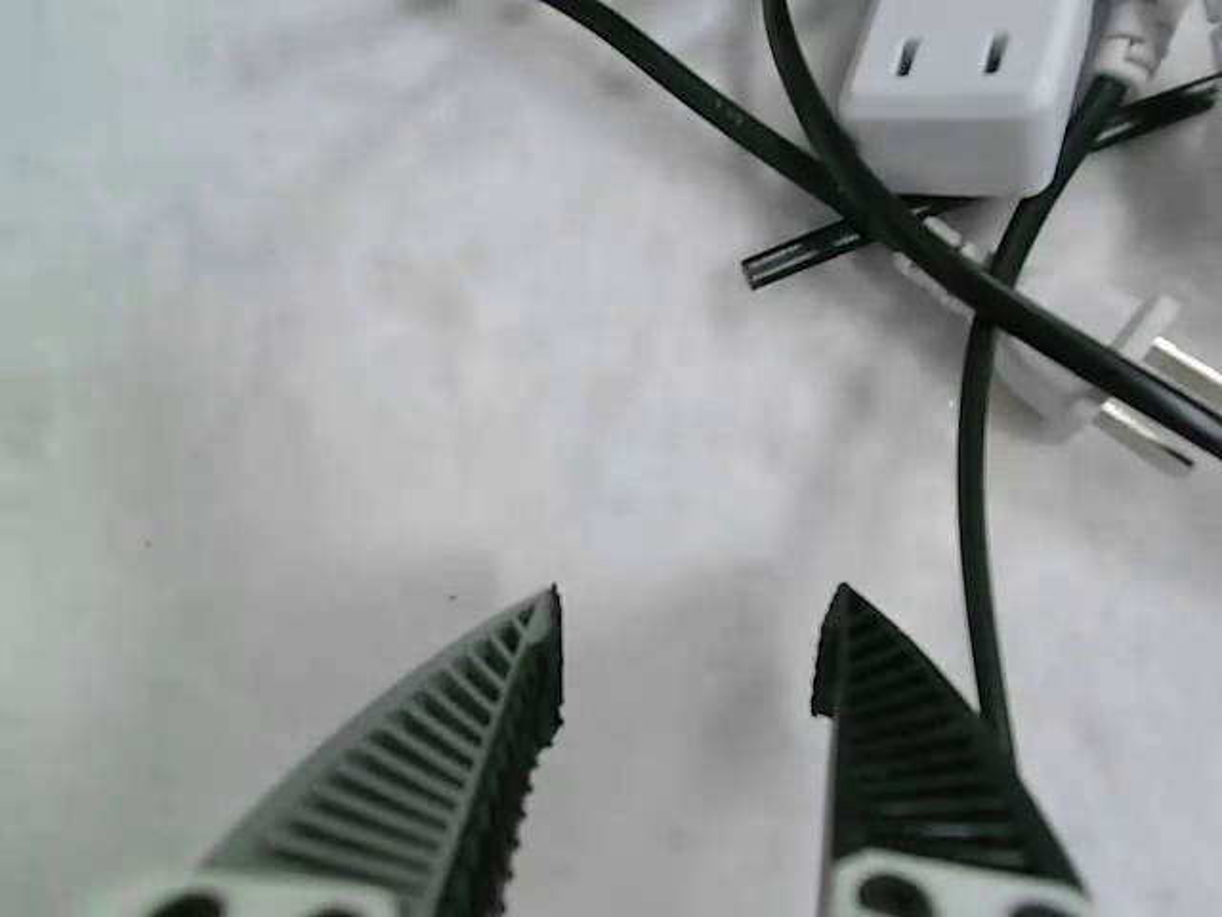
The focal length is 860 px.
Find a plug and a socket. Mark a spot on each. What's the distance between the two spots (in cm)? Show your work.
Plug: pixel (1043, 386), depth ≈ 12.2 cm
Socket: pixel (955, 86), depth ≈ 12.0 cm
Gap in the image plane ≈ 4.3 cm
Depth gap = 12.2 - 12.0 = 0.2 cm
Distance = √(gap in the image plane² + depth gap²) = √(4.3² + 0.2²) = 4.3 cm
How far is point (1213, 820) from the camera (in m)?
0.115
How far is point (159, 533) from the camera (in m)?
0.144
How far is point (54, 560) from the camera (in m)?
0.146
